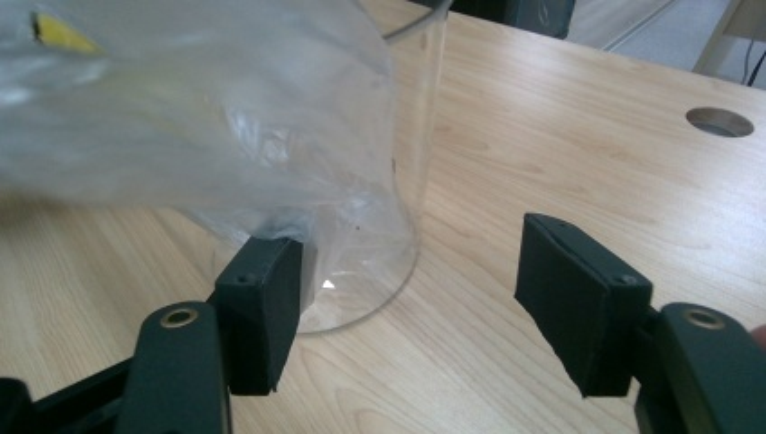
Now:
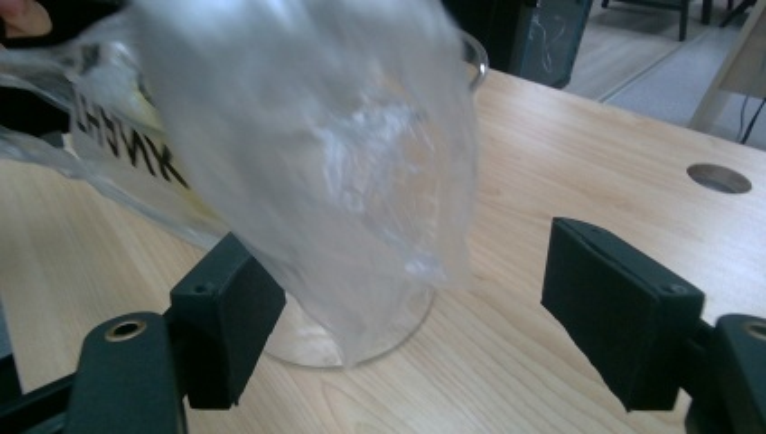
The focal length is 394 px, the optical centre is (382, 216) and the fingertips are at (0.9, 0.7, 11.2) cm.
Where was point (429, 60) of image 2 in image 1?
out of view
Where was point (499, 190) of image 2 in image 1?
[487, 144]
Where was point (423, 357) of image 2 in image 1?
[406, 319]
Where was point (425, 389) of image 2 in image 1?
[408, 352]
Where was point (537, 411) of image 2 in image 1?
[523, 368]
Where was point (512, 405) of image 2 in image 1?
[497, 364]
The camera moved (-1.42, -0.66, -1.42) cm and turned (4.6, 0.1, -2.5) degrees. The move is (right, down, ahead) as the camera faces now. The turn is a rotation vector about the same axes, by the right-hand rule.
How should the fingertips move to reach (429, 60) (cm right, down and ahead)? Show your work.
Match in image 1: out of view, so can't triangulate
Estimated depth ~ 9.8 cm
Right of the camera = (x - centre x) * depth / focal length = (429 - 382) * 9.8 / 394 = 1.2 cm
Down from the camera = (y - centre y) * depth / focal length = (60 - 216) * 9.8 / 394 = -3.9 cm
From the fingertips = (right, down, depth) - fingertips = (1.2, -3.9, 9.8) - (0.9, 0.7, 11.2) = (0.3, -4.6, -1.4) cm
Between the fingers? no
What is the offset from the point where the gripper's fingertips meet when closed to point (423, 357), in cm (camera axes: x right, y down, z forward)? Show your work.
Match in image 1: (406, 319)
Lens distortion: small
Corrected for the turn = (406, 319) rotated by (-4.6, -0.1, 2.5) degrees = (401, 355)
Parallax in x = 401 - 423 = -22 px
Pixels from centre = 401 - 382 = 19 px
Depth = (focal length * move right - pixels from centre * move ahead) / parallax = (394 * (-1.42) - 19 * (-1.42)) / (-22) = (-559.48 - (-26.98)) / (-22) = -532.5 / (-22) = 24.2 cm
Right of the camera = (x - centre x) * depth / focal length = (423 - 382) * 24.2 / 394 = 2.5 cm
Down from the camera = (y - centre y) * depth / focal length = (357 - 216) * 24.2 / 394 = 8.7 cm
From the fingertips = (right, down, depth) - fingertips = (2.5, 8.7, 24.2) - (0.9, 0.7, 11.2) = (1.6, 8.0, 13.0) cm
Between the fingers? no
